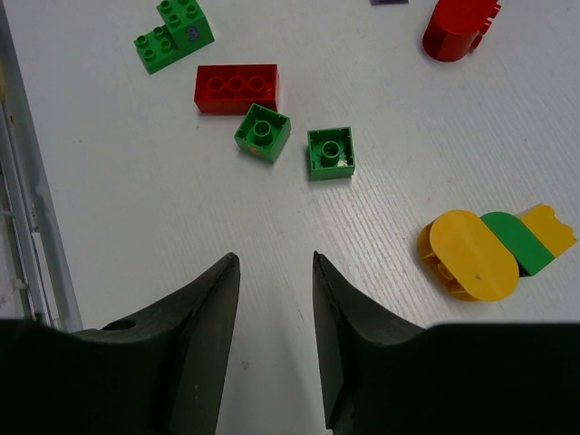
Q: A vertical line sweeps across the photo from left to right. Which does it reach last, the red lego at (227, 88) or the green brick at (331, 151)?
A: the green brick
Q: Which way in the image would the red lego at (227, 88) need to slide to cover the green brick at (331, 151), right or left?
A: right
